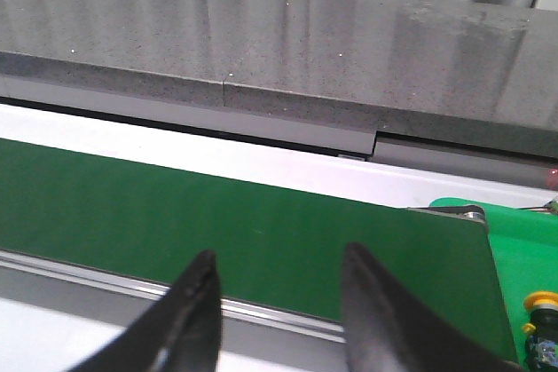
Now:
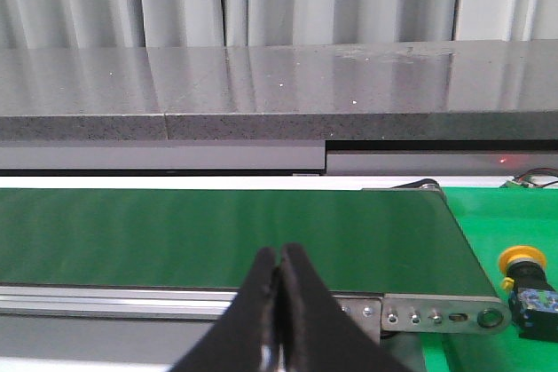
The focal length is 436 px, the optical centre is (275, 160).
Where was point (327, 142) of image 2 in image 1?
[379, 132]
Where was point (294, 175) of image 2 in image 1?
[340, 156]
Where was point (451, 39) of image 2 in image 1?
[531, 6]
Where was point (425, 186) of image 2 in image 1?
[470, 214]
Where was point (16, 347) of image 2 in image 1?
[86, 308]
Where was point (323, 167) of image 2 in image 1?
[370, 153]
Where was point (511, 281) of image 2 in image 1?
[532, 328]
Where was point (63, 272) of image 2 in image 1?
[132, 262]
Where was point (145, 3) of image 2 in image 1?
out of view
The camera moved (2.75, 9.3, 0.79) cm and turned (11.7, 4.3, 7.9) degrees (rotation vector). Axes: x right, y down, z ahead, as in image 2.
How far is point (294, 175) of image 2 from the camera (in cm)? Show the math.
Match in image 1: (340, 156)
Lens distortion: small
With the camera's turn undone = (340, 156) rotated by (-11.7, -4.3, -7.9) degrees = (313, 239)
Shift in y = 239 - 175 = 64 px
Pixels from centre = 239 - 160 = 79 px
Depth = (focal length * move down - pixels from centre * move ahead) / shift = (436 * 9.3 - 79 * 0.79) / 64 = (4054.8 - 62.41) / 64 = 3992.39 / 64 = 62.4 cm
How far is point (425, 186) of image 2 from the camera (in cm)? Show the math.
Match in image 1: (470, 214)
Lens distortion: small
With the camera's turn undone = (470, 214) rotated by (-11.7, -4.3, -7.9) degrees = (451, 279)
Shift in y = 279 - 186 = 93 px
Pixels from centre = 279 - 160 = 119 px
Depth = (focal length * move down - pixels from centre * move ahead) / shift = (436 * 9.3 - 119 * 0.79) / 93 = (4054.8 - 94.01) / 93 = 3960.79 / 93 = 42.6 cm
